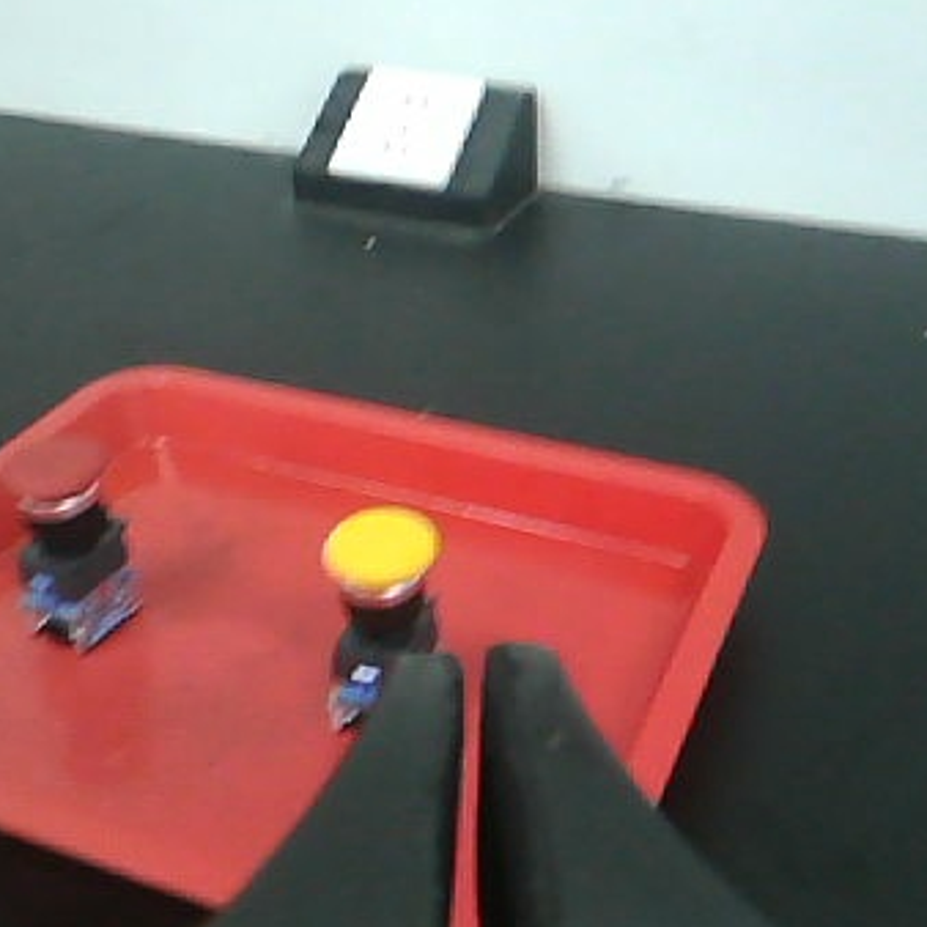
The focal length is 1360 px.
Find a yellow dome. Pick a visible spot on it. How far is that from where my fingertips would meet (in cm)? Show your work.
Where the fingertips would meet: pixel (473, 753), depth ≈ 12.0 cm
Yellow dome: pixel (382, 549), depth ≈ 45.6 cm
Forward = object depth - fingertip depth = 45.6 - 12.0 = 33.6 cm
Right of the fingertips ≈ -3.0 cm
Down from the fingertips ≈ 1.6 cm
Distance = sqrt(forward^2 + right^2 + down^2) = sqrt(33.6^2 + (-3.0)^2 + 1.6^2) = 33.8 cm
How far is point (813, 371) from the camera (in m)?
0.709
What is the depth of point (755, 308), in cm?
77.5
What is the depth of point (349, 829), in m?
0.086
